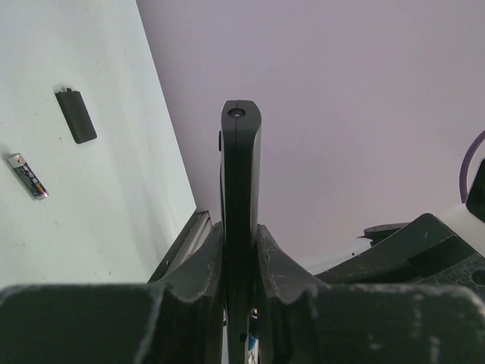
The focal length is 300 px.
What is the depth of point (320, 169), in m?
0.74
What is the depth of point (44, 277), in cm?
24.3
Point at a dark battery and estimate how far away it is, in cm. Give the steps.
Pixel: (16, 159)
Edges: (11, 154), (43, 198)
Apparent span = √((43 − 11)² + (198 − 154)²) = 54 px
Physical span ≈ 4.2 cm
Distance from the camera = focal length × physical span / apparent span = 300 × 4.2 / 54 = 23.3 cm
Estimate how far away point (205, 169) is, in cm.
75.7
